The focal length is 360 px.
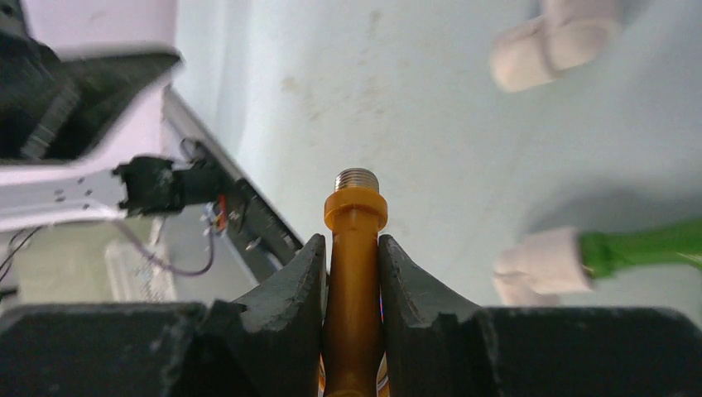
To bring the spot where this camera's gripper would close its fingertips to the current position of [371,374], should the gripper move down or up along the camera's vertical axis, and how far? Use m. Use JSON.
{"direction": "down", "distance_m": 0.033}

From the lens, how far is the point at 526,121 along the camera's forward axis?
23.6 centimetres

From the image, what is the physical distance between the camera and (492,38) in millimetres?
244

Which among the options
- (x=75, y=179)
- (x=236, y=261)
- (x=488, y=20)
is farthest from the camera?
(x=236, y=261)

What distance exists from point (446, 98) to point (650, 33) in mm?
124

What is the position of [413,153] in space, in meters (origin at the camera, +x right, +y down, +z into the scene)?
(0.051, -0.039, 0.306)

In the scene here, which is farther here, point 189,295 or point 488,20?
point 189,295

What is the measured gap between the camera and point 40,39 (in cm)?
58.8

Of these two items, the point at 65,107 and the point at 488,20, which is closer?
the point at 65,107

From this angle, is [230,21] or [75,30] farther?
[75,30]

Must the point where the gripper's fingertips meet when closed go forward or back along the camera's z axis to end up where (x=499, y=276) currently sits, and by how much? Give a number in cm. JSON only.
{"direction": "forward", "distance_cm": 7.9}

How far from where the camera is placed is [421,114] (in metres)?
0.294

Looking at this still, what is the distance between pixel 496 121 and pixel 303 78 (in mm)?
233

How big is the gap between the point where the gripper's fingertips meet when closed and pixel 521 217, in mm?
152

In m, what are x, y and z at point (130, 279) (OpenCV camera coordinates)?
(-0.527, 0.189, 0.833)

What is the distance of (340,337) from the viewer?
4.21 inches

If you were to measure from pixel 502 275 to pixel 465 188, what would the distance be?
0.076 m

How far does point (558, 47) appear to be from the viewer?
0.191m

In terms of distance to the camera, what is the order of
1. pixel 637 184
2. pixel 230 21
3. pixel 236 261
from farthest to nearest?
pixel 236 261 > pixel 230 21 > pixel 637 184

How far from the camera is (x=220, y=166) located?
0.572 meters

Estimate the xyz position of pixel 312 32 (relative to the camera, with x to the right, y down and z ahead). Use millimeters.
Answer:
(-44, -178, 380)

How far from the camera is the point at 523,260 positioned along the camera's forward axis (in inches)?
8.45

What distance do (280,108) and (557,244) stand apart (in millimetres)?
348

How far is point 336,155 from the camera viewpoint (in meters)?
0.379

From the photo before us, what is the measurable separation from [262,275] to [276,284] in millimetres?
462

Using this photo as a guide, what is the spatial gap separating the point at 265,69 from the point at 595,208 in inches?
15.57

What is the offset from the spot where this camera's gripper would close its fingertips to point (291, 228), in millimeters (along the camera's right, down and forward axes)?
(-80, 21, 313)
